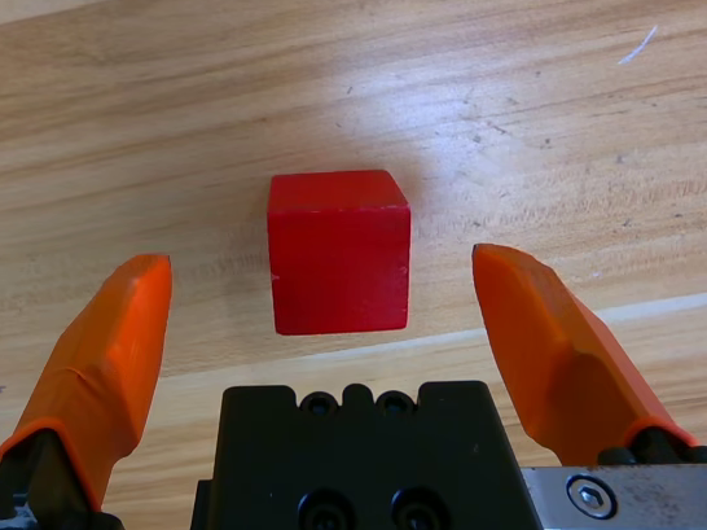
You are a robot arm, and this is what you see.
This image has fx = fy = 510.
(1) Would the red block go between two walls 80 mm apart?
Solution: Yes.
(2) what depth is the red block at
Answer in millimeters. Roughly is fine. Reply in plain English.
Solution: The camera is separated from the red block by 141 mm.
